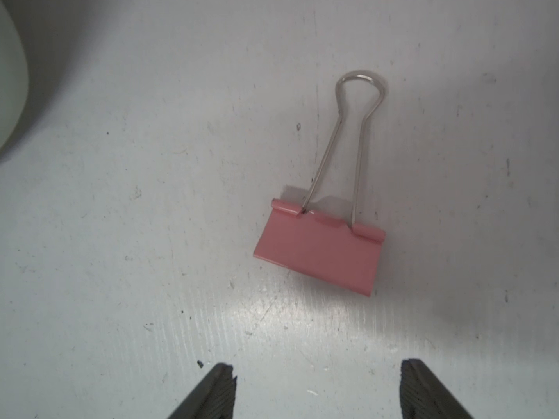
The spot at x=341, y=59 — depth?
Around 10.9 centimeters.
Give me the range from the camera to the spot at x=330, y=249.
Around 10.6 centimeters.
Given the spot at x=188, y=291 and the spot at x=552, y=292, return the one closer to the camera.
The spot at x=552, y=292.
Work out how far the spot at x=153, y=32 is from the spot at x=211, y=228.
Around 9.0 centimeters.
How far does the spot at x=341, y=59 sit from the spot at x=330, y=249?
Around 7.3 centimeters.
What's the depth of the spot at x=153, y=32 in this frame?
Around 12.9 centimeters.
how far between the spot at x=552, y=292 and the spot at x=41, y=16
Around 26.3 centimeters.
